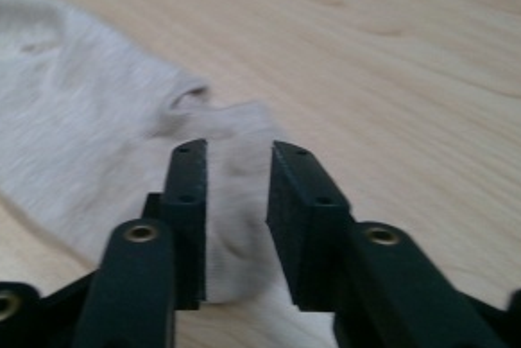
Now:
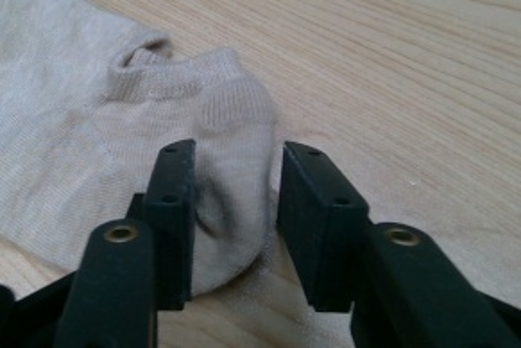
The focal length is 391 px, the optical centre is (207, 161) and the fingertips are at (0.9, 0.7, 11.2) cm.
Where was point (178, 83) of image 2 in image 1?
[217, 127]
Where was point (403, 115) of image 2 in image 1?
[397, 170]
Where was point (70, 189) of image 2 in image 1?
[121, 206]
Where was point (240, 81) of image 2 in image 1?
[268, 130]
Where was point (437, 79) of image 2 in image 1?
[426, 143]
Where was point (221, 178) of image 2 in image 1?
[251, 210]
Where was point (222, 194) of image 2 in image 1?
[252, 224]
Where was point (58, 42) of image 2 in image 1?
[114, 80]
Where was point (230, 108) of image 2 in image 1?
[259, 153]
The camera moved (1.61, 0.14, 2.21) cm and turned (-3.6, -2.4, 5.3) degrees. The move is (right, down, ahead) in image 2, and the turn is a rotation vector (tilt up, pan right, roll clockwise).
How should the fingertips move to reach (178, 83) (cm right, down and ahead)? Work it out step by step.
Match in image 1: (217, 127)
Lens distortion: small
With the camera's turn undone = (217, 127) rotated by (3.6, 2.4, -5.3) degrees = (229, 100)
Shift in x = 229 - 178 = 51 px
Pixels from centre = 229 - 207 = 22 px
Depth = (focal length × move right - pixels from centre × move ahead) / shift = (391 × 1.61 - 22 × 2.21) / 51 = (629.51 - 48.62) / 51 = 580.89 / 51 = 11.4 cm
Right of the camera = (x - centre x) × depth / focal length = (178 - 207) × 11.4 / 391 = -0.8 cm
Down from the camera = (y - centre y) × depth / focal length = (83 - 161) × 11.4 / 391 = -2.3 cm
From the fingertips = (right, down, depth) - fingertips = (-0.8, -2.3, 11.4) - (0.9, 0.7, 11.2) = (-1.7, -3.0, 0.2) cm
Would closing now pinch that exact spot? no
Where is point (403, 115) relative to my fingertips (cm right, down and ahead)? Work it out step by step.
Match in image 1: (397, 170)
Lens distortion: small
With the camera's turn undone = (397, 170) rotated by (3.6, 2.4, -5.3) degrees = (417, 127)
Shift in x = 417 - 403 = 14 px
Pixels from centre = 417 - 207 = 210 px
Depth = (focal length × move right - pixels from centre × move ahead) / shift = (391 × 1.61 - 210 × 2.21) / 14 = (629.51 - 464.1) / 14 = 165.41 / 14 = 11.8 cm
Right of the camera = (x - centre x) × depth / focal length = (403 - 207) × 11.8 / 391 = 5.9 cm
Down from the camera = (y - centre y) × depth / focal length = (115 - 161) × 11.8 / 391 = -1.4 cm
From the fingertips = (right, down, depth) - fingertips = (5.9, -1.4, 11.8) - (0.9, 0.7, 11.2) = (5.0, -2.1, 0.6) cm
Would closing now pinch that exact spot? no
